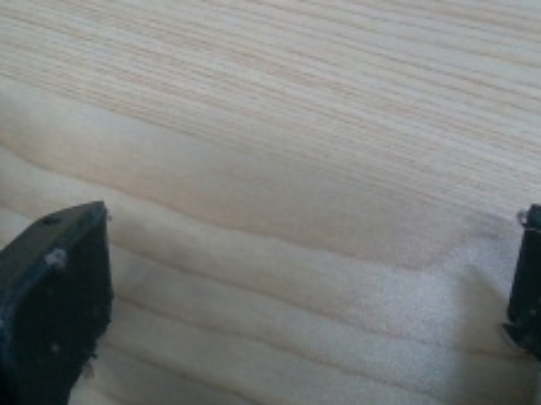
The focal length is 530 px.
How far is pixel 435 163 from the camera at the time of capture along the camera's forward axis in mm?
120

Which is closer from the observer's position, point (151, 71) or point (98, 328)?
point (98, 328)

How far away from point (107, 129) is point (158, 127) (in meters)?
0.012

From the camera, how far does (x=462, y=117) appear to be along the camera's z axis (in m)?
0.126

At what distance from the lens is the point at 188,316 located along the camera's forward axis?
0.102 metres

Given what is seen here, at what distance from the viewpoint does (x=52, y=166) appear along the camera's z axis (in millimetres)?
118

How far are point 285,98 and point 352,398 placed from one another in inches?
2.76

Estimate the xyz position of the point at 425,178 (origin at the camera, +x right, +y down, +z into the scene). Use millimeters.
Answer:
(34, -5, 118)

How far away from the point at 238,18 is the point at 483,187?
76 mm

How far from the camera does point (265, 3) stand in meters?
0.144

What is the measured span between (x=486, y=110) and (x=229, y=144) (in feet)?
0.203

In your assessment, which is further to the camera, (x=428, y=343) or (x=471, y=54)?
(x=471, y=54)

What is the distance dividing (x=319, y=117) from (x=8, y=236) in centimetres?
7.4

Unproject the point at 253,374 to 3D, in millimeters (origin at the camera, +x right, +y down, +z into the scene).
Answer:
(-3, 32, 97)

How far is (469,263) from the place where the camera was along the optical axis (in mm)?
108

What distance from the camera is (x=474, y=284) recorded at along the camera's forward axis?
0.106 m

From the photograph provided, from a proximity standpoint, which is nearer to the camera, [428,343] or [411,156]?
[428,343]

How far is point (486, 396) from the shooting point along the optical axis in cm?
9.6

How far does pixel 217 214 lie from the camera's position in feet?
0.370

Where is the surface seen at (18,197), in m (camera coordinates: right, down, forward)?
(-0.055, -0.001, 0.114)
